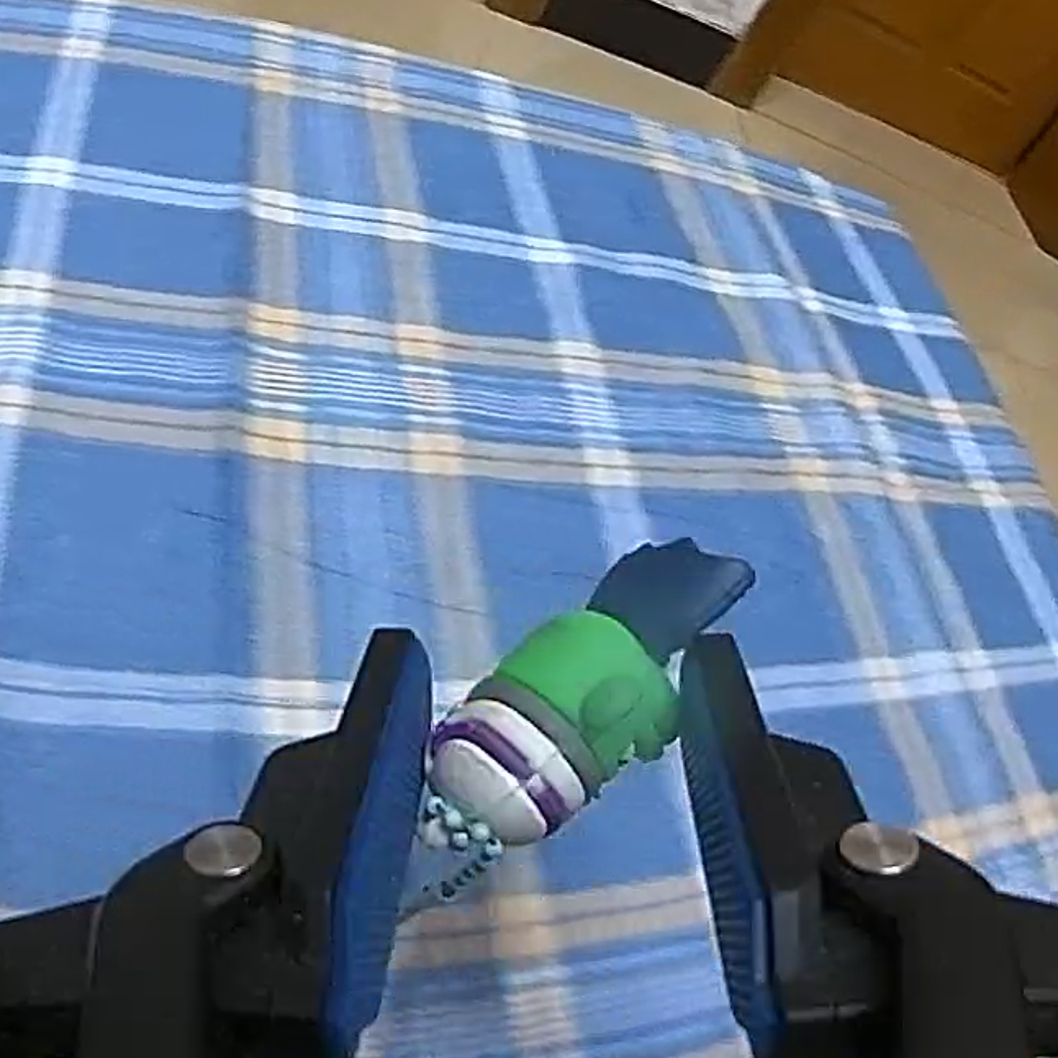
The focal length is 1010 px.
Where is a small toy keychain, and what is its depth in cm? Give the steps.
Location: (582, 696)
Edges: (507, 654), (610, 780)
Span in pixels = sqrt((610 - 507)**2 + (780 - 654)**2) = 163 px
Actual span ~ 2.0 cm
Depth = focal length * actual span / span in pixels = 1010 * 2.0 / 163 = 12.4 cm
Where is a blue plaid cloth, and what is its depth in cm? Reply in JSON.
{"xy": [108, 357], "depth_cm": 21.9}
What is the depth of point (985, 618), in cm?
28.3
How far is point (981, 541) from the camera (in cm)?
30.9
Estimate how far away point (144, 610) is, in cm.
18.3
